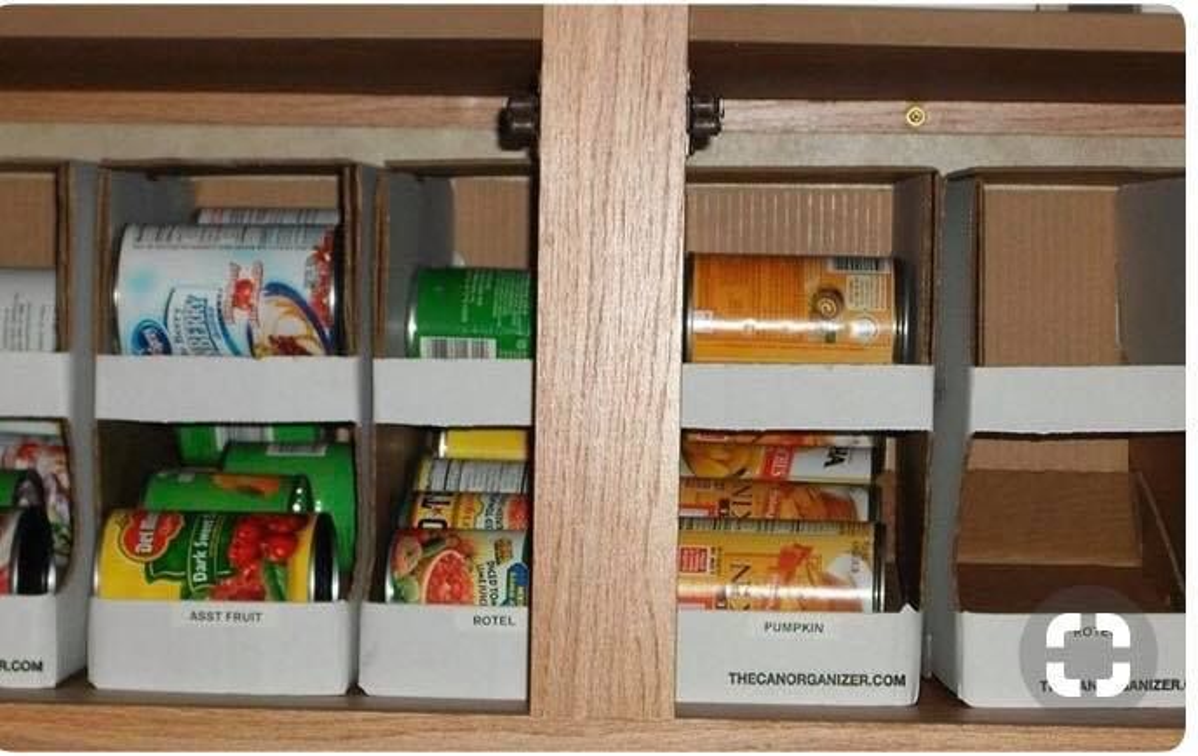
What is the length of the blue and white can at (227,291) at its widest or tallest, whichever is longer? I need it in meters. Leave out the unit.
0.111
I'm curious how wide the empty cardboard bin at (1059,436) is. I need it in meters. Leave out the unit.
0.131
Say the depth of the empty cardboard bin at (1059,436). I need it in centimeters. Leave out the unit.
125.3
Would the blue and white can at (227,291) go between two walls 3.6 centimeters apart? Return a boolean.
false
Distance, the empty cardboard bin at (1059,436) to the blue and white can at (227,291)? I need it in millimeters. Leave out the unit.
485
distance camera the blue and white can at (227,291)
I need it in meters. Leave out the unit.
1.078
